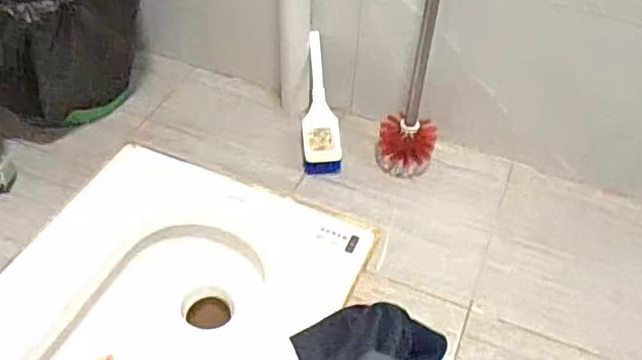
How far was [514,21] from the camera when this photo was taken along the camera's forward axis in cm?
85.0

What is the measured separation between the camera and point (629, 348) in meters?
0.76

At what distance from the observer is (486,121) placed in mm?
933

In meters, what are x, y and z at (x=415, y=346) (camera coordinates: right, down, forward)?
(0.081, 0.143, 0.522)

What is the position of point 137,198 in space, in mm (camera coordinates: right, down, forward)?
(-265, 27, 879)

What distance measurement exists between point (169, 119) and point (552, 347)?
2.213 ft

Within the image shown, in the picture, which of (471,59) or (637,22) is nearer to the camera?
(637,22)

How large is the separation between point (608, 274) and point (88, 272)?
71.4 centimetres

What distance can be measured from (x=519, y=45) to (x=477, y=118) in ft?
0.42

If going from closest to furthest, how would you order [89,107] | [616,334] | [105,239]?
[616,334]
[105,239]
[89,107]

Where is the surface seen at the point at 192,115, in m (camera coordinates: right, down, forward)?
(-0.216, -0.108, 1.021)

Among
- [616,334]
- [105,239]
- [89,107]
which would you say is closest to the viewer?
[616,334]

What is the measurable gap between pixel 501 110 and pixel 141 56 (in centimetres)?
62.7

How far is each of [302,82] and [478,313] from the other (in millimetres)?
443

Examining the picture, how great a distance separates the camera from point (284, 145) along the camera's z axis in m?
0.97

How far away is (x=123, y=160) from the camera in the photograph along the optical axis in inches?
36.02

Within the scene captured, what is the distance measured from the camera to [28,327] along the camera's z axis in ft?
2.57

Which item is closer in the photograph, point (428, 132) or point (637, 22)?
point (637, 22)

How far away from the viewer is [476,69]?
0.90 metres

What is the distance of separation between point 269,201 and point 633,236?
522 mm

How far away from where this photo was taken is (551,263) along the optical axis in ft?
2.75

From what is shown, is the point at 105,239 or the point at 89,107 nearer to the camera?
the point at 105,239

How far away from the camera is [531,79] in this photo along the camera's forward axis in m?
0.88
